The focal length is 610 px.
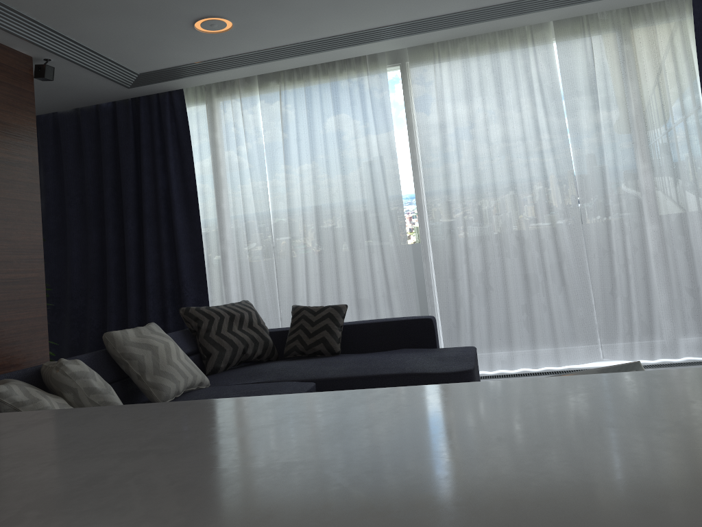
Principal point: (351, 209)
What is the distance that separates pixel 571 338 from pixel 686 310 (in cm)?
81

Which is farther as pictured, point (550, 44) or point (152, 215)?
point (152, 215)

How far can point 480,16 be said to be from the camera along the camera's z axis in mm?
4308

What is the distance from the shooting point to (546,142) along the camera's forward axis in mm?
4559

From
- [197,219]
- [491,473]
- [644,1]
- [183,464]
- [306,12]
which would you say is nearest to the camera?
[491,473]

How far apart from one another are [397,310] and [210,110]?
231cm

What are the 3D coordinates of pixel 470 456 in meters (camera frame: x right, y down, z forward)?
(0.07, 0.14, 0.34)

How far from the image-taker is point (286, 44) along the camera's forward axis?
14.6 ft

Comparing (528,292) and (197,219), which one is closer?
(528,292)

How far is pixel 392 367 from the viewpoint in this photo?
11.0ft

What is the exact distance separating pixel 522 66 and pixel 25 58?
3549mm

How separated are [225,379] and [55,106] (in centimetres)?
315

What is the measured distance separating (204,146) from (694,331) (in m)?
4.03

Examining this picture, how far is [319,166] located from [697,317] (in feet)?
9.78

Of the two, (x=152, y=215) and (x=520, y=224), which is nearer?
(x=520, y=224)

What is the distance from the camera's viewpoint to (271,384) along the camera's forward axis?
3.24 m

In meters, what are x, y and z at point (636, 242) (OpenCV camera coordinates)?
(2.05, 0.24, 4.36)

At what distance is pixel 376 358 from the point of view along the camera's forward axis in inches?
142

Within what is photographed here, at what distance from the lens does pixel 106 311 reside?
525 cm

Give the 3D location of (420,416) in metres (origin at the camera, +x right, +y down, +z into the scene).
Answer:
(0.05, 0.15, 0.44)

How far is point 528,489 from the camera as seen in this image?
0.92ft

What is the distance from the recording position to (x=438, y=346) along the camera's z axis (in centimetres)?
407

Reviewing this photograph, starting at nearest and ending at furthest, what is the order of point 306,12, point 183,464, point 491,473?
1. point 491,473
2. point 183,464
3. point 306,12
